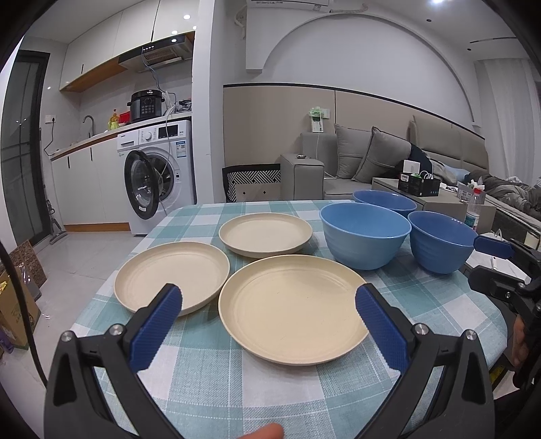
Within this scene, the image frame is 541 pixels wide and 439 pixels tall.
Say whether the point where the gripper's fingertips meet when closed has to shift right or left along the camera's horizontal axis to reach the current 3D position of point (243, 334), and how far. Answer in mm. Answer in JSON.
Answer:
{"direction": "left", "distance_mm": 29}

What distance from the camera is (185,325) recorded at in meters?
0.227

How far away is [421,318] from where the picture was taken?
8.22 inches

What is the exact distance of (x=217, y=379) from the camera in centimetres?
16.1

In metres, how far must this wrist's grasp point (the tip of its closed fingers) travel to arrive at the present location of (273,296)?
0.160

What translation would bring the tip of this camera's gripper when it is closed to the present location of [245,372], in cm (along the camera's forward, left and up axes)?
(4.0, 2.4, -11.6)

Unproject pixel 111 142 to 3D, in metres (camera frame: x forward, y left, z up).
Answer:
(1.237, 1.289, 0.671)

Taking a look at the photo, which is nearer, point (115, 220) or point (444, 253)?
point (444, 253)

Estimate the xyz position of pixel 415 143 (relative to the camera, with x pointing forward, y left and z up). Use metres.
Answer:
(1.669, -1.551, 0.856)

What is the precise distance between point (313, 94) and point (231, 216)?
1.667 m

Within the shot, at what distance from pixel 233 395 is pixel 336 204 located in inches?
14.40

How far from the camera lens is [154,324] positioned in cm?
7.4

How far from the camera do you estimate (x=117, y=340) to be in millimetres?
53

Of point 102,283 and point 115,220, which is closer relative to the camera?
point 102,283

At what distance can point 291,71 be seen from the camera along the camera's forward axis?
1.563 m

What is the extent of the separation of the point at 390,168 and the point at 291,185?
2.645 ft

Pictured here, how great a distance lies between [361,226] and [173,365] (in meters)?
0.401

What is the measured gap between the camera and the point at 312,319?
23.6 centimetres

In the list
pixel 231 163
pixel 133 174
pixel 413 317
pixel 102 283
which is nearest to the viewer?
pixel 413 317

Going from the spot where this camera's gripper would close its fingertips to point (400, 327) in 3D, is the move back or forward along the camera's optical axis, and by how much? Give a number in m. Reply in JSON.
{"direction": "back", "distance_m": 0.064}

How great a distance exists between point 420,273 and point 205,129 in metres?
1.384

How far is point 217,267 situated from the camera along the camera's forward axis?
1.093 feet

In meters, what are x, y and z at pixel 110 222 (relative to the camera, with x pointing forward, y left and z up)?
(1.527, 1.487, 0.020)

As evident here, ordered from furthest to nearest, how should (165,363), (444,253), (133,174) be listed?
(133,174) > (444,253) > (165,363)

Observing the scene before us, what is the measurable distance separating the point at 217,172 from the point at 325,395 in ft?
5.198

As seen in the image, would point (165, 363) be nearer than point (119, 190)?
Yes

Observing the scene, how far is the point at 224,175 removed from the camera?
1789 mm
